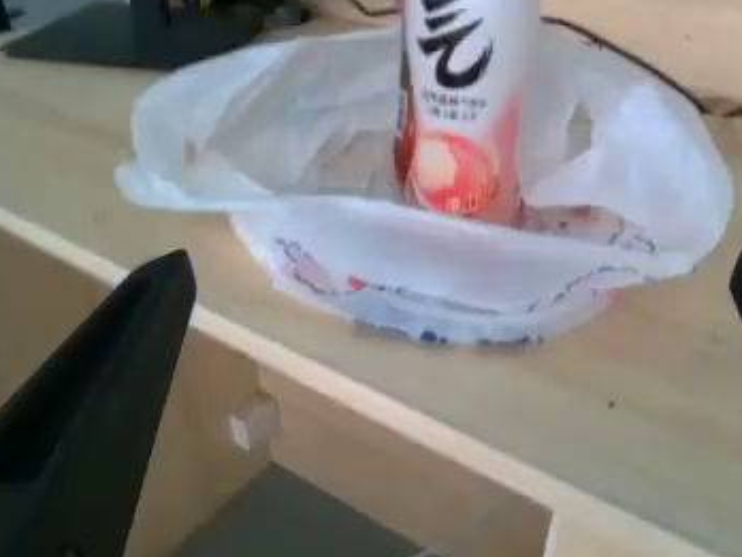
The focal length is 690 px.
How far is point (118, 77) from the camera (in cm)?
68.3
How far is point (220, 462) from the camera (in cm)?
134.5
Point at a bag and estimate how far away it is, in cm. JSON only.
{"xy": [261, 126], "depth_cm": 46.7}
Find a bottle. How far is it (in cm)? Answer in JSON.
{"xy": [470, 3], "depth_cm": 30.7}
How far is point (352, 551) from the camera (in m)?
1.287
